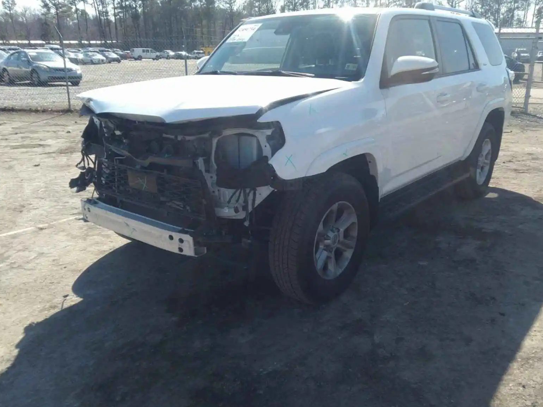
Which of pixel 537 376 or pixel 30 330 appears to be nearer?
pixel 537 376

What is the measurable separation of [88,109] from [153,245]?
111 centimetres

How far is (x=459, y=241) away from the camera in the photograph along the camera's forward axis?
15.4 feet

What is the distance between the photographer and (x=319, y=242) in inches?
136

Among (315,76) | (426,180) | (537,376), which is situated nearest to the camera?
(537,376)

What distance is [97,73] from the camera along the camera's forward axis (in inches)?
1035

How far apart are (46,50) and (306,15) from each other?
2099cm

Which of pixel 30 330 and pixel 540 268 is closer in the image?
pixel 30 330

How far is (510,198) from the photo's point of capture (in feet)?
19.6

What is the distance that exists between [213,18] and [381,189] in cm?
6910

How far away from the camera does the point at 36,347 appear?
10.6ft

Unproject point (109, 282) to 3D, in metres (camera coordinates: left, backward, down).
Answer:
(1.30, -4.06, 0.64)

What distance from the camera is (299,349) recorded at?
3.10 m

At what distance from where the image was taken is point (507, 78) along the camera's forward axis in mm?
6053

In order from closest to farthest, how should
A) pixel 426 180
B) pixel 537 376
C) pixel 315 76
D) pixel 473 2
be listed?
1. pixel 537 376
2. pixel 315 76
3. pixel 426 180
4. pixel 473 2

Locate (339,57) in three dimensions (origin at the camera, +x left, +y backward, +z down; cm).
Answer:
(-54, -393, -115)

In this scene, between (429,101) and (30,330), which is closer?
(30,330)

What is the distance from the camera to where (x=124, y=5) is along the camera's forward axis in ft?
257

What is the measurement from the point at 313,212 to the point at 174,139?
993 millimetres

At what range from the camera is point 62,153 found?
8660 millimetres

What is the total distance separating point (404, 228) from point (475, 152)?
4.32ft

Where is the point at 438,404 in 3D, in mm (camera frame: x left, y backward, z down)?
(-875, -2577, 1054)

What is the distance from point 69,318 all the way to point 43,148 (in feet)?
21.2
